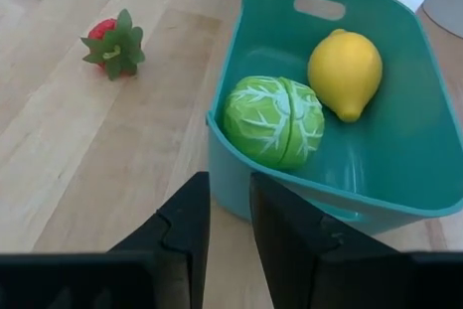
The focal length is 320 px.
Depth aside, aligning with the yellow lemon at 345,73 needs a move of seven centimetres to the right and two centimetres up.
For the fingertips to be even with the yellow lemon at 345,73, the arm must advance nine centimetres.
